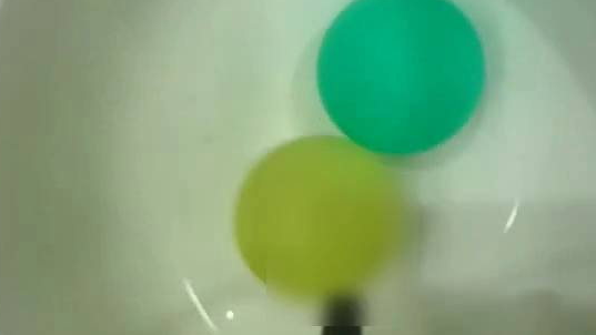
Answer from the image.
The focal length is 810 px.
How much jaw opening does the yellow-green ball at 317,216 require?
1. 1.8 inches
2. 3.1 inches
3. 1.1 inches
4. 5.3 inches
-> 1. 1.8 inches
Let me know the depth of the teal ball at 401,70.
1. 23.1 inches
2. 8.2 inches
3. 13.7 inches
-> 2. 8.2 inches
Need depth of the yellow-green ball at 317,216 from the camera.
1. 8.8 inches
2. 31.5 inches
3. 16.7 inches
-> 1. 8.8 inches
